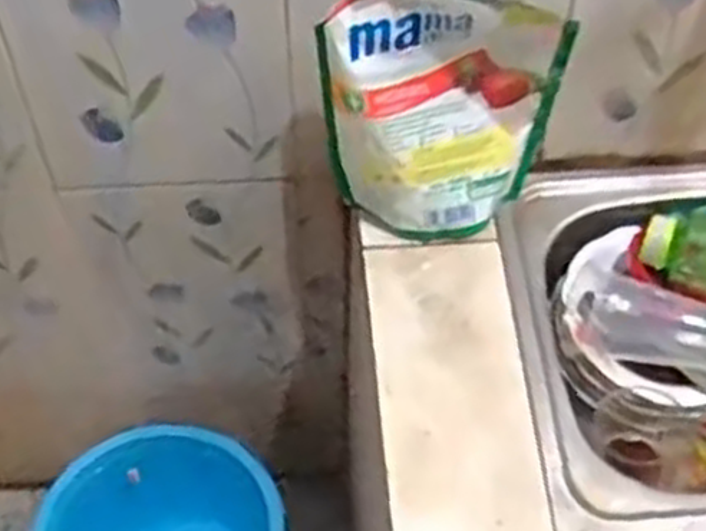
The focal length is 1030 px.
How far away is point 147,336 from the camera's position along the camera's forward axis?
1.249m

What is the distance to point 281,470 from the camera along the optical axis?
56.24 inches

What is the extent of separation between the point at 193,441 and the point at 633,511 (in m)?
0.631

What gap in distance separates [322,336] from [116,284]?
0.257 m

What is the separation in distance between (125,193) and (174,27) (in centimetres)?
21.2

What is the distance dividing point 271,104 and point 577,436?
1.349 ft

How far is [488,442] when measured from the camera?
2.818 ft

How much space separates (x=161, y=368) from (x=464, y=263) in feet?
1.672

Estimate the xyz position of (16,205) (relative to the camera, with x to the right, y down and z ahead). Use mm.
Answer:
(-346, -59, 1063)

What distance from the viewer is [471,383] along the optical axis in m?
0.889

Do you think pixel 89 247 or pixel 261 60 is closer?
pixel 261 60

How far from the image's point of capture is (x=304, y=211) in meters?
1.089

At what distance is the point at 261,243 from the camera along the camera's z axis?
3.661ft

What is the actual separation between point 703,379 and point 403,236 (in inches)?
12.08

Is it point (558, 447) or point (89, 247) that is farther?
point (89, 247)

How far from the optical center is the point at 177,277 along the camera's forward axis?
45.44 inches

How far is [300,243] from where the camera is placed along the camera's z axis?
1123 millimetres

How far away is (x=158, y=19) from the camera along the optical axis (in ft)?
2.950

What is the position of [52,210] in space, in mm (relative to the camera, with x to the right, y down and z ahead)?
(-310, -55, 1064)

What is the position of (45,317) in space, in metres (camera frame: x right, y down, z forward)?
(-0.370, 0.064, 1.226)
